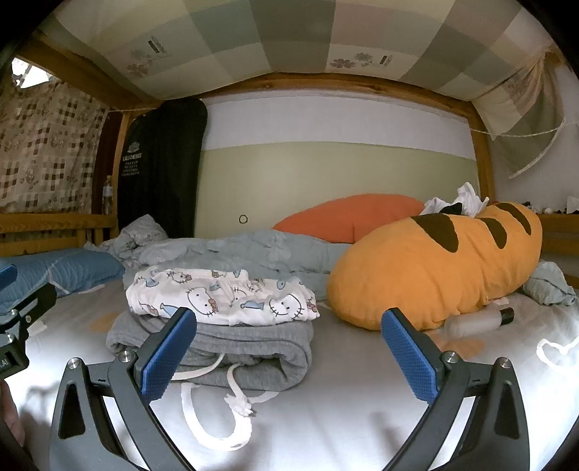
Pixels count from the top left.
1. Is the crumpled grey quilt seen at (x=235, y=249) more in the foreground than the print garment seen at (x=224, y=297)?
No
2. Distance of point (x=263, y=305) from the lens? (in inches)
10.2
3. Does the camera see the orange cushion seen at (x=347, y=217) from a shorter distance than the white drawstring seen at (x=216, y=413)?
No
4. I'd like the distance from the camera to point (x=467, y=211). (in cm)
47.3
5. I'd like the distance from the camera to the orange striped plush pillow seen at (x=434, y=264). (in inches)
11.8
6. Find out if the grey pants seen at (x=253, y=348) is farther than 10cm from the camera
Yes
